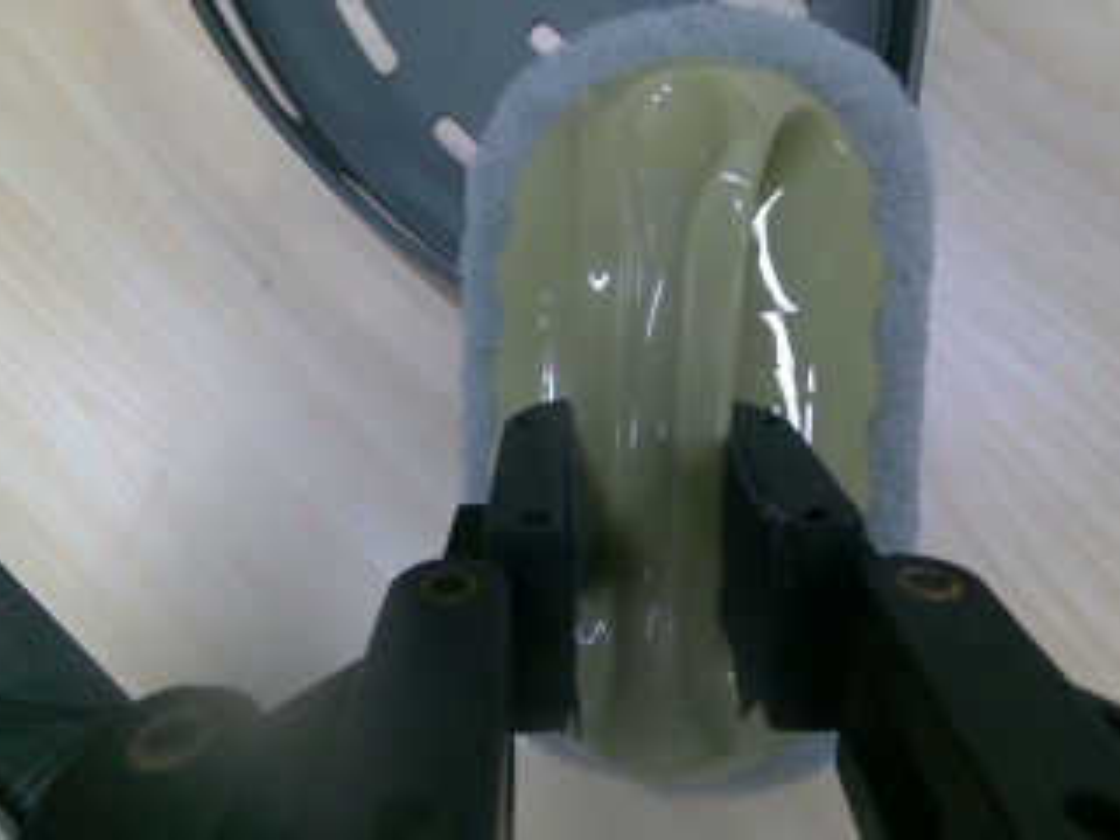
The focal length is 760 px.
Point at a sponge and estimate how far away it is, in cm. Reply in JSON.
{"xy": [694, 250], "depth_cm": 9.6}
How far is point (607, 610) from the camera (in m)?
0.10
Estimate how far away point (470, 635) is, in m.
0.06
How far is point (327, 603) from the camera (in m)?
0.26
